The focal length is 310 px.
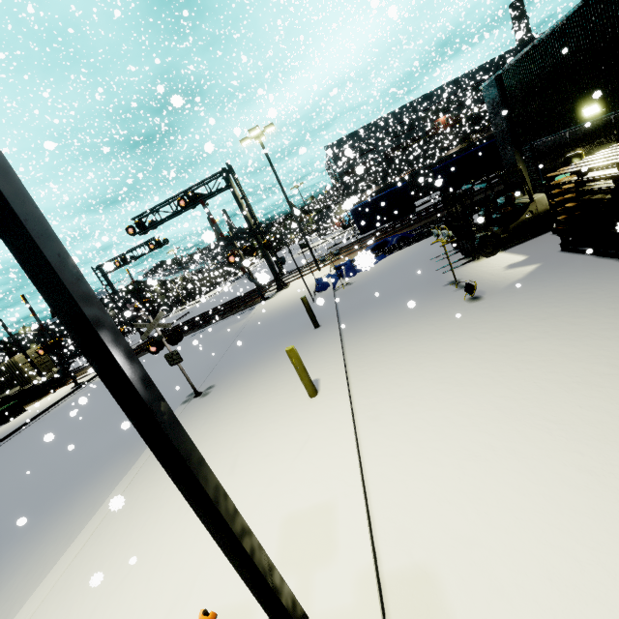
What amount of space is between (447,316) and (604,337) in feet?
9.95

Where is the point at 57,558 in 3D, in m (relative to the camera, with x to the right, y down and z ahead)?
(-4.65, 4.60, 5.71)

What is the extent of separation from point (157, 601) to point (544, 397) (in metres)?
5.41

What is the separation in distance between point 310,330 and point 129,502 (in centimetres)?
657

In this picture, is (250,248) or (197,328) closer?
(250,248)

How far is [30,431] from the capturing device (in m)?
17.2

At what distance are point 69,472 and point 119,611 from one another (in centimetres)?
749

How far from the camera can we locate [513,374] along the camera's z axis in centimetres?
467

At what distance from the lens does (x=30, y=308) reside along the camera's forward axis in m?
22.2

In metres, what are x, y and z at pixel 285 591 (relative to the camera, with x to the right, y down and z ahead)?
(-0.20, 2.36, 2.59)

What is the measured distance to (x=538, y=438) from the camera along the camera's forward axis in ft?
11.7

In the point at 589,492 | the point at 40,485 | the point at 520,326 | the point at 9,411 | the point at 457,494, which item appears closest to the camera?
the point at 589,492

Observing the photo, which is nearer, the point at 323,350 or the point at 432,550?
the point at 432,550

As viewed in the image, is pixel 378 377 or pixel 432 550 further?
pixel 378 377

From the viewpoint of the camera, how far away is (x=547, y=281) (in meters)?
6.79

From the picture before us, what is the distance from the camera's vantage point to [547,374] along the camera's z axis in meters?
4.37

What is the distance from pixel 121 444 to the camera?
373 inches

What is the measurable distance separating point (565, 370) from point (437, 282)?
579cm

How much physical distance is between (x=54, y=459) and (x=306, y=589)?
12.2m

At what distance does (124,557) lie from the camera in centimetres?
457

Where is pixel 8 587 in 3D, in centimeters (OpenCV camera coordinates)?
(-542, 500, 557)

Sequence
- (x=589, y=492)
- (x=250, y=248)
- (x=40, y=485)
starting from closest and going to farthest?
1. (x=589, y=492)
2. (x=40, y=485)
3. (x=250, y=248)

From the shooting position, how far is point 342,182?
5603 cm
